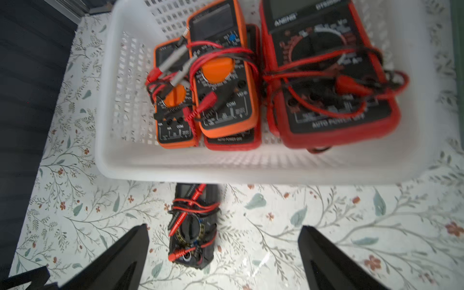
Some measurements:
Question: A person stands opposite the camera, facing it. Is 'reach right from the orange multimeter at x=216, y=23' the right advice for getting the red-and-black multimeter at x=307, y=27?
Answer: no

Question: Suppose this picture is shown in a mirrored, selfie-style preview. Does the red-and-black multimeter at x=307, y=27 appear on the left or right side of the orange multimeter at x=216, y=23?
Answer: left

